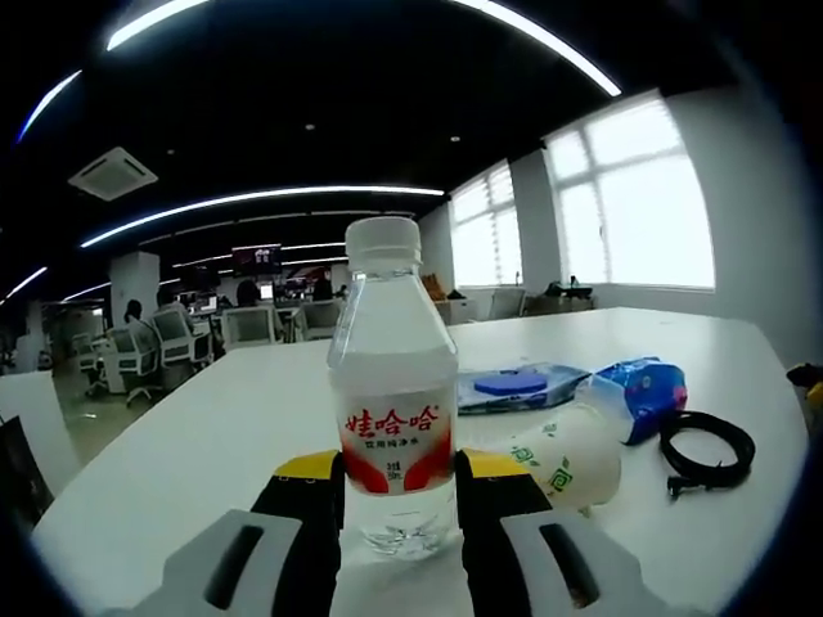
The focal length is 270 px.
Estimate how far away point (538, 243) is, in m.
2.739
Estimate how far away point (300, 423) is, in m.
0.305
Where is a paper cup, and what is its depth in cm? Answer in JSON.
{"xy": [570, 453], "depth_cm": 11.8}
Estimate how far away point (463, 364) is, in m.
0.529
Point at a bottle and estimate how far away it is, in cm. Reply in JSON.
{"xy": [392, 354], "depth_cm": 8.9}
